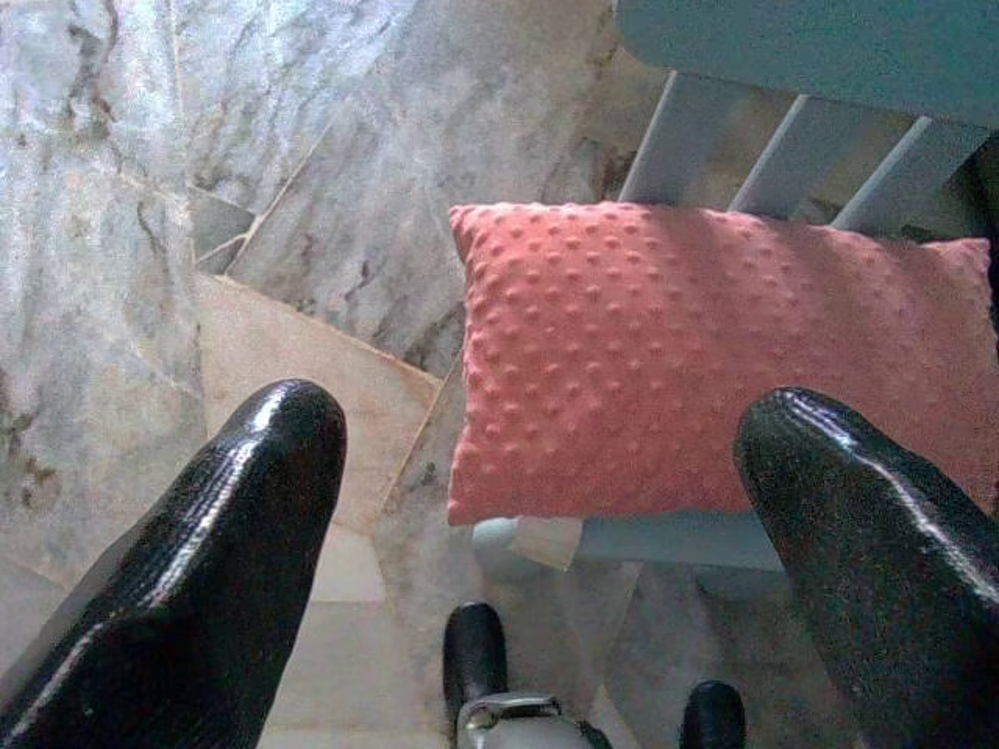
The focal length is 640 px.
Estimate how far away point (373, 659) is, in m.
0.670
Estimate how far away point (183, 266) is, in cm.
78.1
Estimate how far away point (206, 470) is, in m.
0.074
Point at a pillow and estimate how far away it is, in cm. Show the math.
Pixel: (629, 326)
Endpoints: (720, 212), (725, 510)
Size in the image = sqrt((725 - 720)**2 + (510 - 212)**2) = 298 px
Real size ~ 21.6 cm
Distance from the camera = focal length * real size / size in the image = 640 * 21.6 / 298 = 46.4 cm
